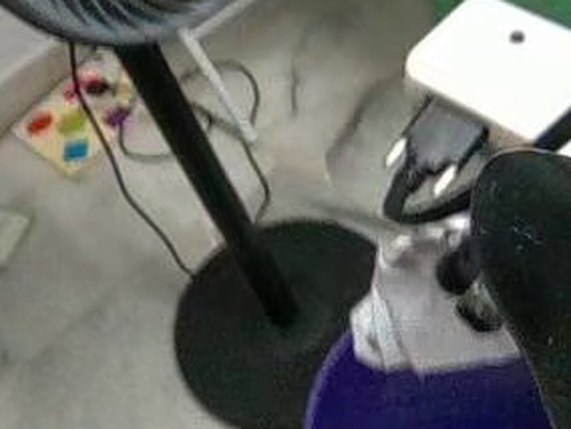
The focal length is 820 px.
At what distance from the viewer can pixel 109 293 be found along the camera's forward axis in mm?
1121

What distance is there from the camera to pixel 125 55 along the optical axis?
0.693 metres

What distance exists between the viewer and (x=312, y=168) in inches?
45.92

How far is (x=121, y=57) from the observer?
2.279 ft

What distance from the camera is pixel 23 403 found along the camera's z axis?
1.050 meters

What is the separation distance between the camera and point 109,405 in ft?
3.363

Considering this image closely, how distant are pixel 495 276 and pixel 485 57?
0.180m

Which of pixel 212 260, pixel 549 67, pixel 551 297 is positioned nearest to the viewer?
pixel 551 297

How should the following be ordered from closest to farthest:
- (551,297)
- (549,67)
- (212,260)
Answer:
(551,297), (549,67), (212,260)

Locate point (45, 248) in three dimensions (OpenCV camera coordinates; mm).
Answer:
(-360, 52, 1193)

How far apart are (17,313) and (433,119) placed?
3.224ft

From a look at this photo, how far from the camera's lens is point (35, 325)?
3.664 feet

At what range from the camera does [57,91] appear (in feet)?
4.553

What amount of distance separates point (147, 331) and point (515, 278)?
1.006 m

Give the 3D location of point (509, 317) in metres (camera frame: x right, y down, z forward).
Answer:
(0.026, 0.012, 0.103)

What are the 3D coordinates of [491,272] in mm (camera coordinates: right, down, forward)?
(25, 7, 106)

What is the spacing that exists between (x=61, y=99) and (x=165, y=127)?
0.684 m

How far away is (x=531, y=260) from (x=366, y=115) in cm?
111.8

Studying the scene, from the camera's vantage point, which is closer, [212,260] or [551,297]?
[551,297]

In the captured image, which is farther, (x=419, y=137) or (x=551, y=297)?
(x=419, y=137)

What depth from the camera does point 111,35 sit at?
20.52 inches

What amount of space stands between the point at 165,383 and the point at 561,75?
0.834 metres
